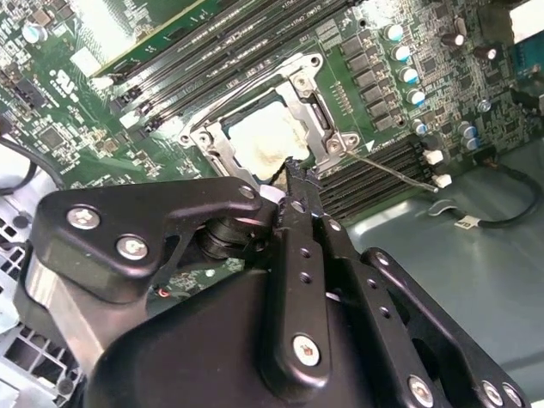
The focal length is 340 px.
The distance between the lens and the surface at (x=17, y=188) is 9.5 inches.
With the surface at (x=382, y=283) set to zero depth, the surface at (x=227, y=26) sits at 3.5 inches.
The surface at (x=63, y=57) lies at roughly 7.6 inches from the camera.
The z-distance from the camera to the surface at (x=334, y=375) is 2.7 inches.
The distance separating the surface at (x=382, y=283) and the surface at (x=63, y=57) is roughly 8.2 inches.
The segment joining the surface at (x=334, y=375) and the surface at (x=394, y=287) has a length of 1.9 inches.
